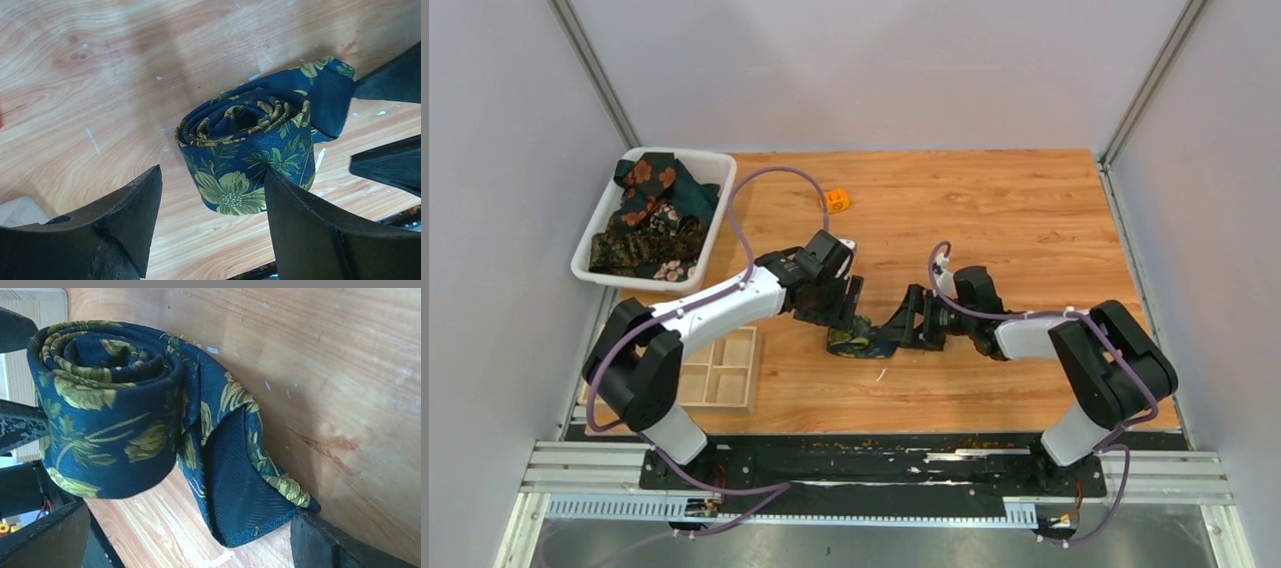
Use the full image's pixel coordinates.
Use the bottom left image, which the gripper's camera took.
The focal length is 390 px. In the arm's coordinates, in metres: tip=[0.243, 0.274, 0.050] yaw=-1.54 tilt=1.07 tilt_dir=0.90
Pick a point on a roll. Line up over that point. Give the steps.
Roll: pixel (103, 414)
Where the gripper would land: (226, 502)
Error right in the image ≈ -0.022 m
Error up in the image ≈ 0.038 m
Image right, in the arm's axes = (cos(yaw), sin(yaw)) = (cos(-1.54), sin(-1.54)) = (0.031, -1.000)
Image up, in the arm's axes = (-sin(yaw), cos(yaw)) = (1.000, 0.031)
Move = error right × image right + error up × image up = -0.022 × (0.031, -1.000) + 0.038 × (1.000, 0.031) = (0.037, 0.023) m
New position = tip + move = (0.243, 0.274) + (0.037, 0.023) = (0.280, 0.297) m
Length of the move = √(0.037² + 0.023²) = 0.044 m
Lined up before moving (within 0.02 m)? 0.044 ≥ 0.02, so no
